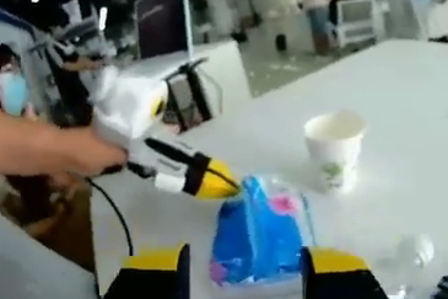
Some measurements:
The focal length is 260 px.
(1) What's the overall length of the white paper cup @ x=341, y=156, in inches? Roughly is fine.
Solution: 4
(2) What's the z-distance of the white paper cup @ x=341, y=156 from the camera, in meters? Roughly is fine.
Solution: 0.26
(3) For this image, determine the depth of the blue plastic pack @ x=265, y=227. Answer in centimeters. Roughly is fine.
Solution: 24
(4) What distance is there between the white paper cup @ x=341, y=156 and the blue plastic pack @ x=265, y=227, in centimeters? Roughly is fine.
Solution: 11
